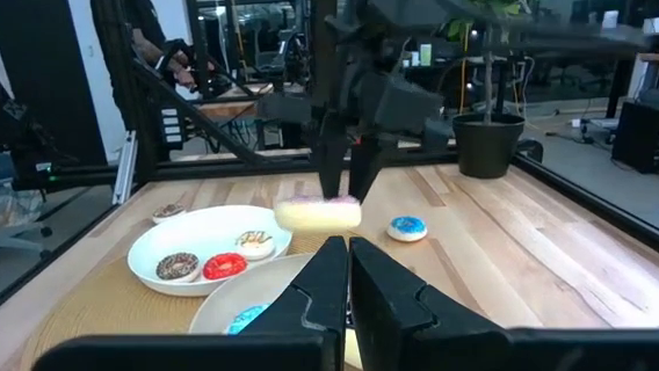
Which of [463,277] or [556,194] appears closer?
[463,277]

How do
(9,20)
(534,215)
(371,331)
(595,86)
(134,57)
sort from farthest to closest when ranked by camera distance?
(595,86) > (9,20) > (134,57) > (534,215) > (371,331)

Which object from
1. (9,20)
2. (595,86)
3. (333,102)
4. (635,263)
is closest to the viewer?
(333,102)

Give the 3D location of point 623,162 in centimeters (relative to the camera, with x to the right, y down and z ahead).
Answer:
(253.0, -19.3, 331.0)

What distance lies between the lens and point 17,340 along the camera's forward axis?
1.078 feet

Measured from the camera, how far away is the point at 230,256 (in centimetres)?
41.4

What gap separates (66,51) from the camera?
204.4 cm

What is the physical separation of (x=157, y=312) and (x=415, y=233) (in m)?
0.30

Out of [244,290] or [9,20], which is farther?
[9,20]

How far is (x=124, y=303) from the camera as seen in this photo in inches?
14.65

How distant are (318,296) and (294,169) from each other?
0.70 m

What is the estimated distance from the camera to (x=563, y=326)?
0.32m

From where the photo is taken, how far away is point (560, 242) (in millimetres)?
456

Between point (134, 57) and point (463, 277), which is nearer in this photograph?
point (463, 277)

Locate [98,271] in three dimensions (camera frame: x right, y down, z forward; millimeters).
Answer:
(-275, 103, 434)

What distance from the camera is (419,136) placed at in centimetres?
32.7

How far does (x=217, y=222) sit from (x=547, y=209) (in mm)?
465

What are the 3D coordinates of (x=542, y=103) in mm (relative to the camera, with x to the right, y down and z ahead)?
(2562, -983, 4632)

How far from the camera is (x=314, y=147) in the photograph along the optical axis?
1.122 feet

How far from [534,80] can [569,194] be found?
4689 millimetres

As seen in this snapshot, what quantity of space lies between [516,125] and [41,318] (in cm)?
69.6

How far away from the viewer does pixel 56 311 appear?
0.36 metres

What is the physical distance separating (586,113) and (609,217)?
4928mm
